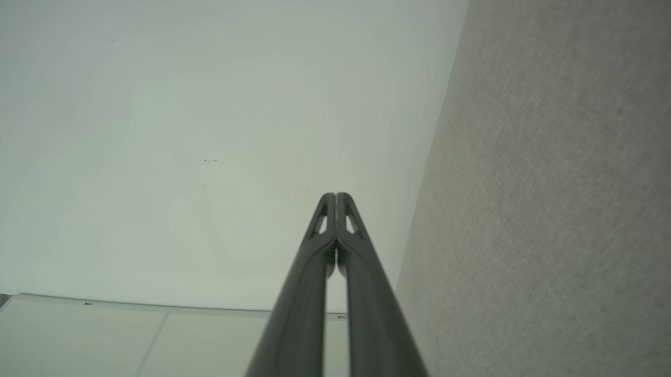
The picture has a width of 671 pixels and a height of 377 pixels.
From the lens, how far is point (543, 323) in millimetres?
168

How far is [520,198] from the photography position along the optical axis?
0.190 metres

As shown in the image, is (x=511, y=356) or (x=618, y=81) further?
(x=511, y=356)

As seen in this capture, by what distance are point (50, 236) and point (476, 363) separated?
1212mm

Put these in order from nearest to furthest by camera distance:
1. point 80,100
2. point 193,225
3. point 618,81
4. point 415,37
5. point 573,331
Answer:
point 618,81, point 573,331, point 415,37, point 80,100, point 193,225

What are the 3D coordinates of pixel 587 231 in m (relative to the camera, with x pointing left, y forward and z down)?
(-0.144, 0.140, 0.026)

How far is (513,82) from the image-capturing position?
0.198 metres

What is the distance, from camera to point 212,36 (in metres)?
0.501

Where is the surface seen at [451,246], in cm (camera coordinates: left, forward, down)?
(-13.9, 30.4, 7.2)

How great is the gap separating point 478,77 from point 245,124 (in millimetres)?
502

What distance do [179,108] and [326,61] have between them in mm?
353

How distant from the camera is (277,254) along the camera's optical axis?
80.3 cm

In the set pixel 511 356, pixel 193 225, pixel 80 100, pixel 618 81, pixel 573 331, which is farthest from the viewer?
pixel 193 225

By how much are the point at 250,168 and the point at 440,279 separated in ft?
1.670

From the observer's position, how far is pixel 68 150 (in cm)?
63.5

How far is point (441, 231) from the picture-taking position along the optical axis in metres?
0.335

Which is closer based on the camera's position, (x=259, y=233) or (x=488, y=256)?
(x=488, y=256)

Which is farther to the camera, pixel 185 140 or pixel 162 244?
pixel 162 244

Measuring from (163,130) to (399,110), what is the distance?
0.558 m

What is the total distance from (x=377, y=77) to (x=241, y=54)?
0.283 m

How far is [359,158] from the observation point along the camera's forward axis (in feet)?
2.127

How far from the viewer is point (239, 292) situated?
922 millimetres

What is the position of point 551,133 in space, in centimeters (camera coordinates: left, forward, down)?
(-14.2, 16.3, -3.4)
